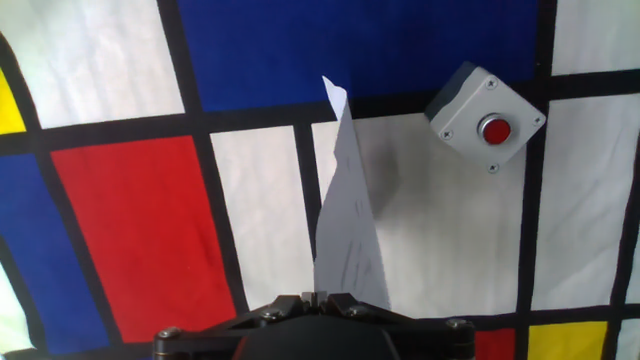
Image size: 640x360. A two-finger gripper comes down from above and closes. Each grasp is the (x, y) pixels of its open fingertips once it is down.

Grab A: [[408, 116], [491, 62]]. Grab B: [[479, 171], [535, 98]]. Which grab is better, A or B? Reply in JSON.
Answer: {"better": "B", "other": "slips"}

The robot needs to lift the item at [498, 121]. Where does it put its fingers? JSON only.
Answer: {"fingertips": [[451, 153], [524, 88]]}

